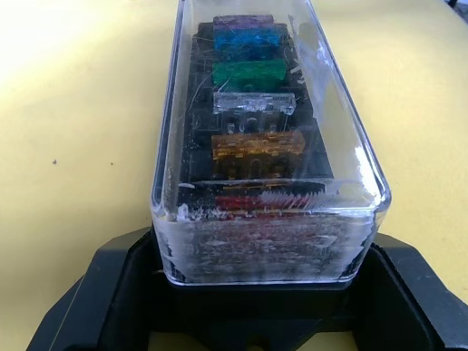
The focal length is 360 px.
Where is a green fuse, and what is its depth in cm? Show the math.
Pixel: (267, 73)
Edges: (213, 75), (285, 71)
Size in pixels = √((285 − 213)² + (75 − 71)²) = 72 px
Real size ≈ 2.0 cm
Depth = focal length × real size ÷ size in pixels = 360 × 2.0 ÷ 72 = 10.0 cm
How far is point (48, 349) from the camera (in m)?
0.057
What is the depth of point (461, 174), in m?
0.117
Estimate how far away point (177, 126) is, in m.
0.081
